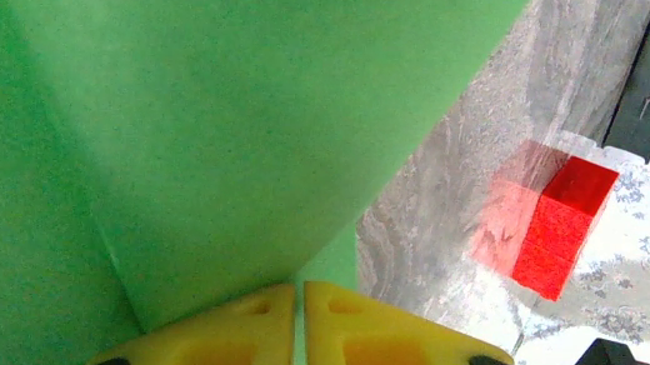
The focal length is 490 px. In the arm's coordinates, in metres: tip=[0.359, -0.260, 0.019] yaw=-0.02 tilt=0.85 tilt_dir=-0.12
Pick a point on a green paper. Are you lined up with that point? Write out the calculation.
Green paper: at (196, 49)
Where the gripper would land, going straight down: (277, 296)
Gap right in the image ≈ -0.015 m
Gap up in the image ≈ 0.056 m
Image right, in the arm's axes = (cos(yaw), sin(yaw)) = (cos(-0.02), sin(-0.02)) = (1.000, -0.020)
Image up, in the arm's axes = (-sin(yaw), cos(yaw)) = (0.020, 1.000)
Move = gap right · image right + gap up · image up = -0.015 · (1.000, -0.020) + 0.056 · (0.020, 1.000) = (-0.014, 0.056) m
Goal = tip + move = (0.359, -0.260) + (-0.014, 0.056) = (0.345, -0.204) m
Length of the move = √((-0.014)² + 0.056²) = 0.058 m
Lined up (within 0.02 m)? 0.058 ≥ 0.02, so no
